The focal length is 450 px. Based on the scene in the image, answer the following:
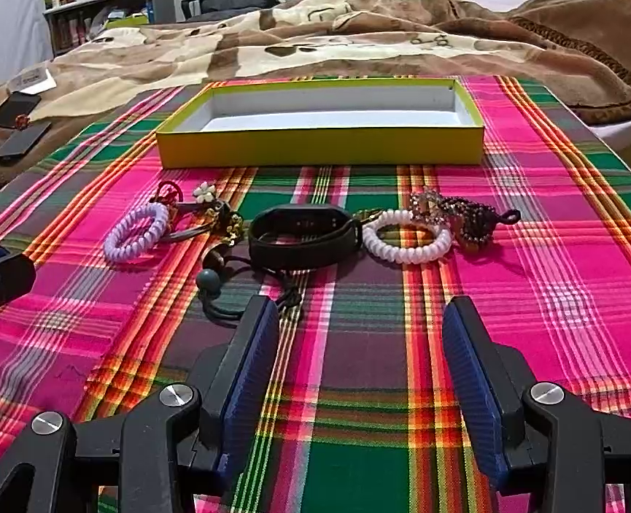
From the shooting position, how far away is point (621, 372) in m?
0.166

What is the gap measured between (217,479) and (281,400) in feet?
0.373

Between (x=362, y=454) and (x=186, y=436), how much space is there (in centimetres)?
10.0

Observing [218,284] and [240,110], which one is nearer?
[218,284]

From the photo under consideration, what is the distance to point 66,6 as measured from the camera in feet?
6.565

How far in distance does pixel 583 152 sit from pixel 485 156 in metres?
0.098

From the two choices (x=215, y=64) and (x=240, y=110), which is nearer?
(x=240, y=110)

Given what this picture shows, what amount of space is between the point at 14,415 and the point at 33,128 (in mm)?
739

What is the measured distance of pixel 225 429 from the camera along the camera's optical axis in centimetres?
7.6

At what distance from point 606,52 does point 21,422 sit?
3.566 ft

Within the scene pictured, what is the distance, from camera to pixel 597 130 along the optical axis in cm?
66.3

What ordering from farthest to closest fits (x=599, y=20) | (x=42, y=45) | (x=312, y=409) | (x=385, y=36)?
(x=42, y=45)
(x=385, y=36)
(x=599, y=20)
(x=312, y=409)

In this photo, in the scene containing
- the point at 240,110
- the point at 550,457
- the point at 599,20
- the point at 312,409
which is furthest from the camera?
the point at 599,20

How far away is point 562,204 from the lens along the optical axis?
284mm

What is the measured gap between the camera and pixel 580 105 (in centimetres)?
67.6

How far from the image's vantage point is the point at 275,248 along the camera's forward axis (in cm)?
24.3

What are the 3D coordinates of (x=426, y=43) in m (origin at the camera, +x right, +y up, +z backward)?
(0.281, 0.544, -1.036)

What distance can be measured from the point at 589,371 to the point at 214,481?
0.172m

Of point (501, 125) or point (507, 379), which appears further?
point (501, 125)

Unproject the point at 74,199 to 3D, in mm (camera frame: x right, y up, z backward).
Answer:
(-210, 43, -348)

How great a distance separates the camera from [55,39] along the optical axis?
7.016 feet

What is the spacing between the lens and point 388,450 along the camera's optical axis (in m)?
0.159

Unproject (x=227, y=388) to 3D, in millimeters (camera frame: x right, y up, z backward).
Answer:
(-17, -26, -84)
